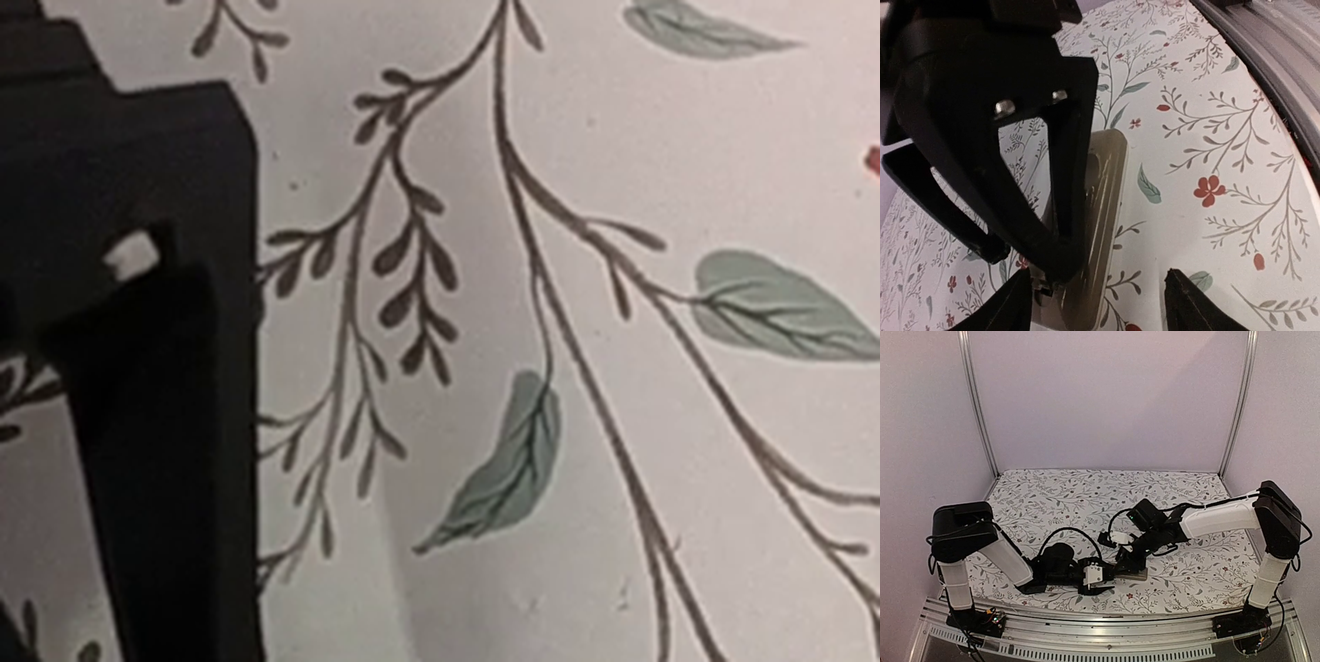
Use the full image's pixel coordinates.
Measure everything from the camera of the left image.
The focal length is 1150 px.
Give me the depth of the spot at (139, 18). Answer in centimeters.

16.8 centimeters.

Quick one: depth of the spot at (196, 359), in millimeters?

92 millimeters.

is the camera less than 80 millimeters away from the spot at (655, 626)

No.

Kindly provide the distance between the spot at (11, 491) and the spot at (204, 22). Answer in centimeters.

7.5 centimeters.

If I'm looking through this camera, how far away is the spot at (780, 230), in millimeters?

157 millimeters.

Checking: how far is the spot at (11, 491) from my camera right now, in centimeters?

14.3 centimeters.

